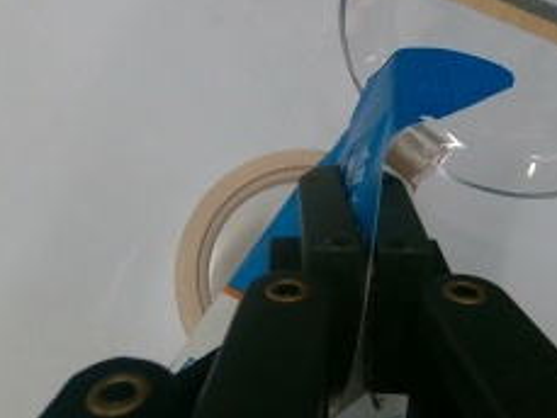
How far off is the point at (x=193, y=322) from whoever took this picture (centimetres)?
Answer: Its depth is about 15.1cm.
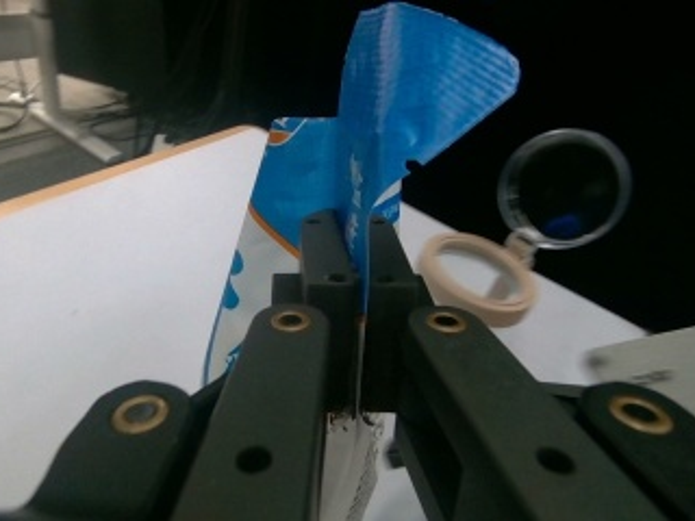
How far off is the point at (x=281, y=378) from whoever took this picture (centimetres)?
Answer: Its depth is about 6.3cm.
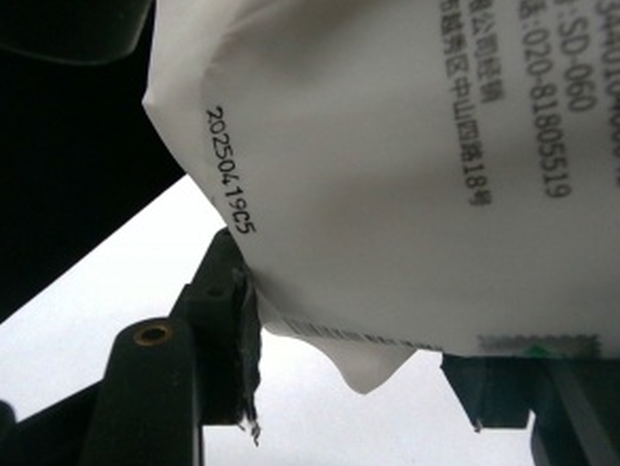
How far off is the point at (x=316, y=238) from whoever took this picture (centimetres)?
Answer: Its depth is about 7.2cm.
